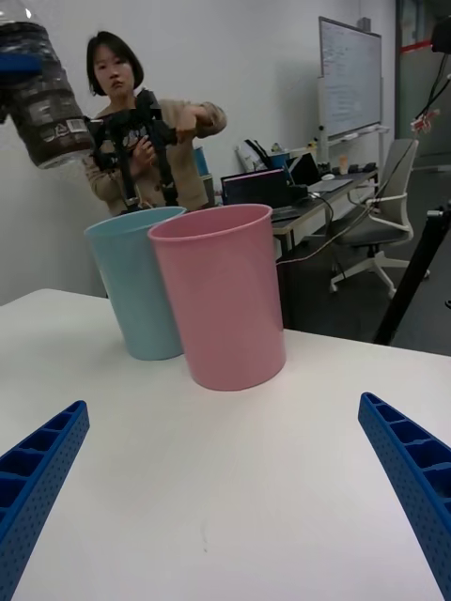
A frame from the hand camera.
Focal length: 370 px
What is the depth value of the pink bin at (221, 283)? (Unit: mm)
Relative to the camera, the pink bin at (221, 283) sits at a depth of 431 mm.
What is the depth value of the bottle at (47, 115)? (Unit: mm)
Relative to the camera, the bottle at (47, 115) sits at a depth of 402 mm.
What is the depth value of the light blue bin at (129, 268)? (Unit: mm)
Relative to the camera, the light blue bin at (129, 268) sits at a depth of 527 mm.
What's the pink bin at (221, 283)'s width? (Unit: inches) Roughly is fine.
The pink bin at (221, 283) is approximately 5 in in width.
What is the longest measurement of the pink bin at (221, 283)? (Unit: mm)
The length of the pink bin at (221, 283) is about 265 mm.
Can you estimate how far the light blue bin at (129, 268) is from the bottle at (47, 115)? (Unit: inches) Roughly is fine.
The bottle at (47, 115) and the light blue bin at (129, 268) sit about 8 in from each other.
